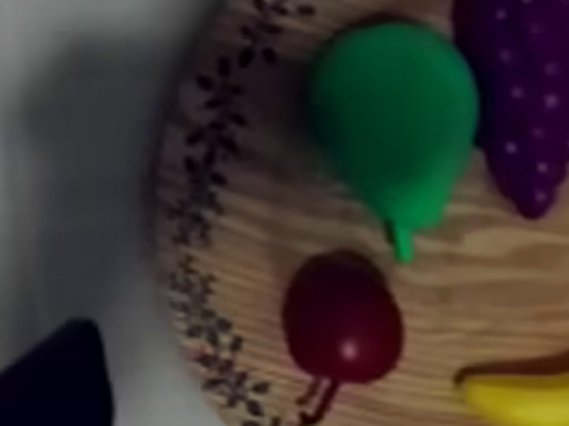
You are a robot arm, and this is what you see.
narrower than 2.8 cm, the pear at (391, 117)?
A) Yes
B) No
Answer: B
Camera distance of the grapes at (539, 52)?
A) 19 cm
B) 30 cm
C) 12 cm
D) 7 cm
Answer: B
